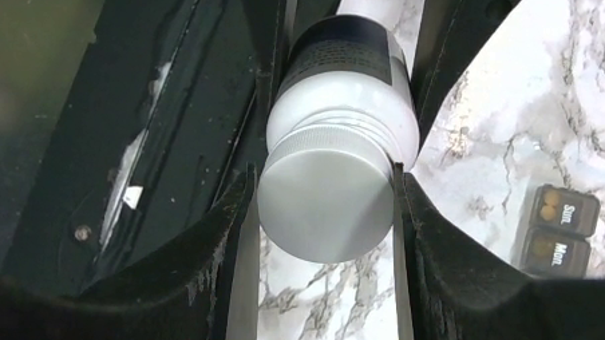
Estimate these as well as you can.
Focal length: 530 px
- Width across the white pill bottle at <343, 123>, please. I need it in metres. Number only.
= 0.049
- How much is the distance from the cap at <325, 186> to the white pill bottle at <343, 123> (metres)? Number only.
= 0.020
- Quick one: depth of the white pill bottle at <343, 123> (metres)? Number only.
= 0.150
